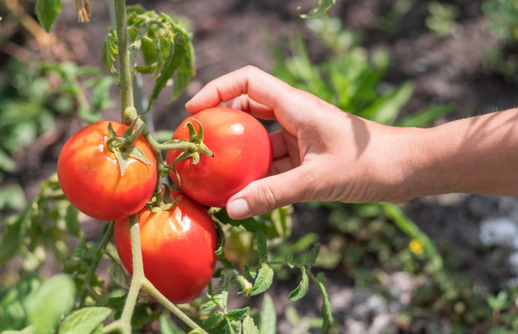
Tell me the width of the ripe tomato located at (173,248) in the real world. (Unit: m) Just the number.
0.068
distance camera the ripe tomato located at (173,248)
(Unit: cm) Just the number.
37.1
